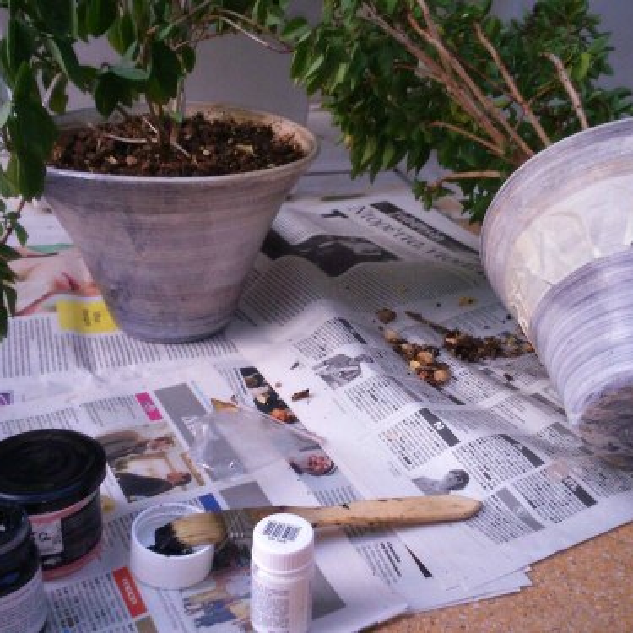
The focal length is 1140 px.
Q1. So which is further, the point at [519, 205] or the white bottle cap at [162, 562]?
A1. the point at [519, 205]

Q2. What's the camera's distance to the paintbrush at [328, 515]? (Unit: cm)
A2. approx. 72.6 centimetres

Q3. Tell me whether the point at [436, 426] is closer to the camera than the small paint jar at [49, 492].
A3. no

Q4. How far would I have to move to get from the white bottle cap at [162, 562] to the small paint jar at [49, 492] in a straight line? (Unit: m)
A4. approx. 0.080 metres

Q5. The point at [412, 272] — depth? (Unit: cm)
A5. approx. 108.9 centimetres

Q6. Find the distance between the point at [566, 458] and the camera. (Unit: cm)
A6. approx. 80.5 centimetres

